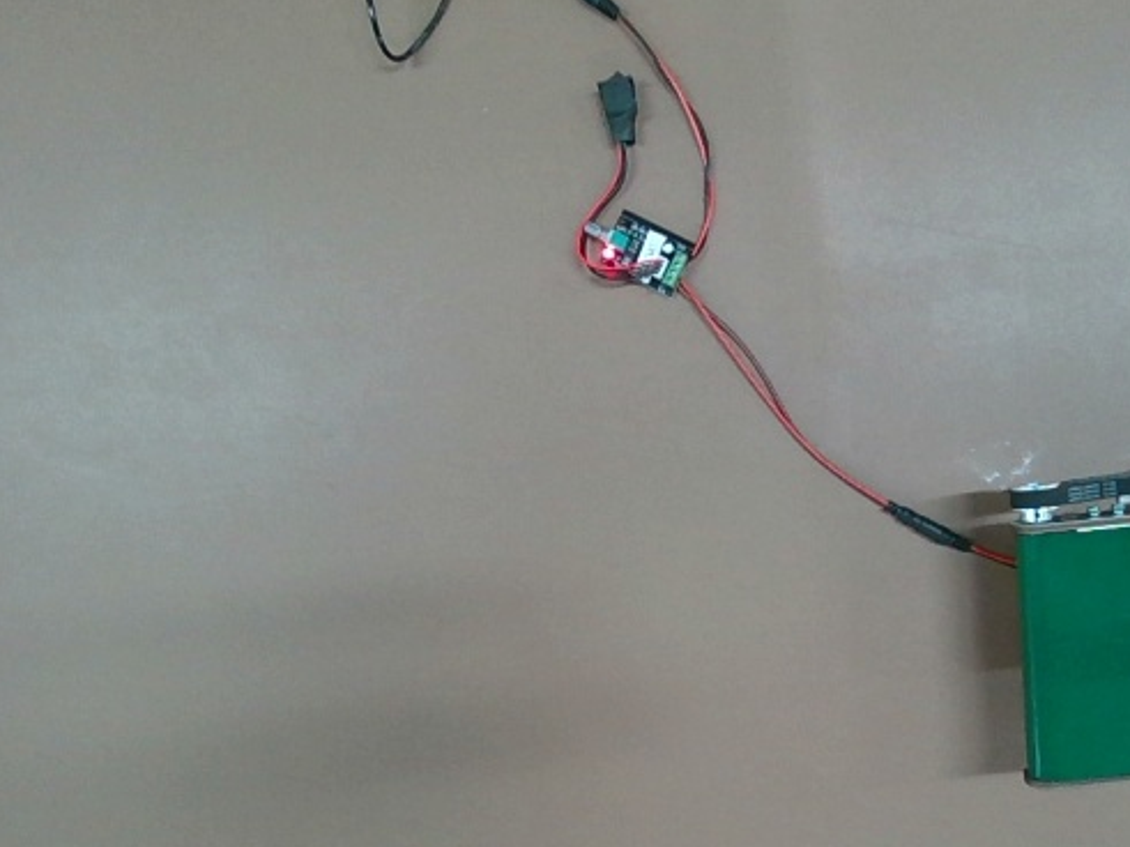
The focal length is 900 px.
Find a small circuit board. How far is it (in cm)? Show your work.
Pixel: (638, 245)
Opposite edges: (607, 233), (681, 270)
Span in pixels = √((681 − 607)² + (270 − 233)²) = 83 px
Real span ≈ 5.0 cm
Distance from the camera = focal length × real span ÷ span in pixels = 900 × 5.0 ÷ 83 = 54.2 cm
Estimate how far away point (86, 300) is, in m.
0.559
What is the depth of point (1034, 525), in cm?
50.5
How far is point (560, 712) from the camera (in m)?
0.593
